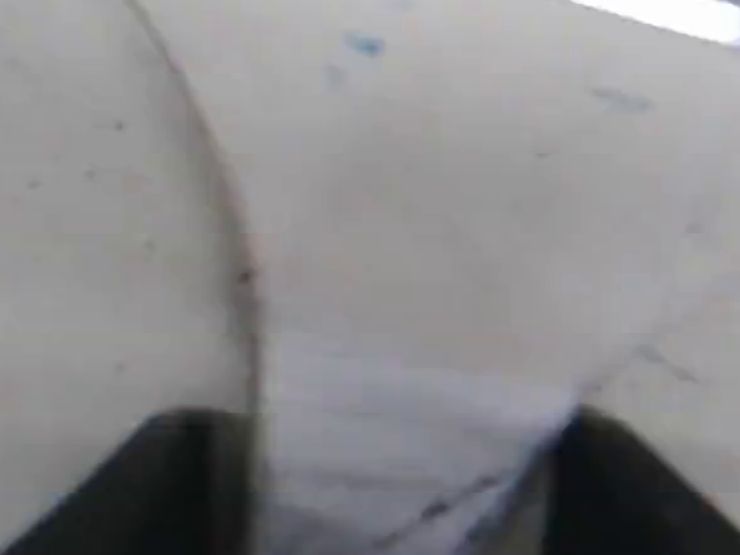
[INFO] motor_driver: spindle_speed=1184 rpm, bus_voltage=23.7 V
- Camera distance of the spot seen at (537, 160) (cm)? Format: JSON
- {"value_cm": 11.2}
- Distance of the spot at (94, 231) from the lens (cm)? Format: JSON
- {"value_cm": 11.2}
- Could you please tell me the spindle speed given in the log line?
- 1184 rpm
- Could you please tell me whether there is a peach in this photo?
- No, there is no peach in the photo.
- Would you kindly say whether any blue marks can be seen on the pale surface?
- Yes, there are small blue marks on it.
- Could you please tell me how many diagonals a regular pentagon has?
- Five diagonals
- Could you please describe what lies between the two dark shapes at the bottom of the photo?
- A whitish area with some dark marks is between the two dark shapes.
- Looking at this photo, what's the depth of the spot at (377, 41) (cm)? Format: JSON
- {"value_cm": 11.0}
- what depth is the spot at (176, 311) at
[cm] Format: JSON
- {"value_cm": 11.3}
